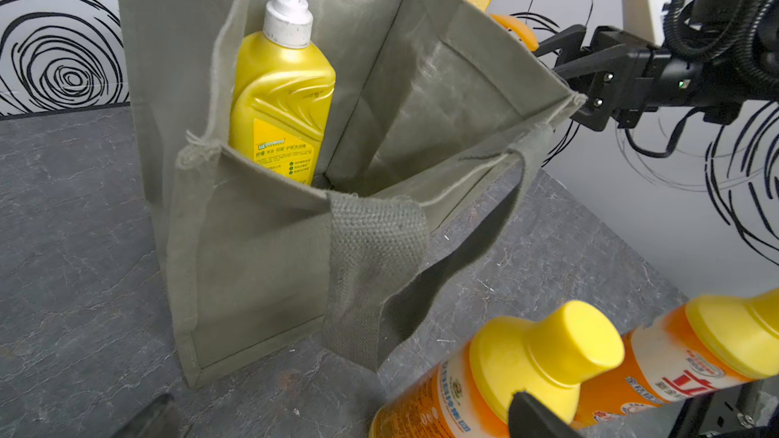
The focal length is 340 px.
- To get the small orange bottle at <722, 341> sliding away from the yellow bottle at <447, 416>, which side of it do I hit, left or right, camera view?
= left
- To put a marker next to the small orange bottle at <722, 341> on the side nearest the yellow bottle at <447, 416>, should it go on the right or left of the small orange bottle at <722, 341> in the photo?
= left
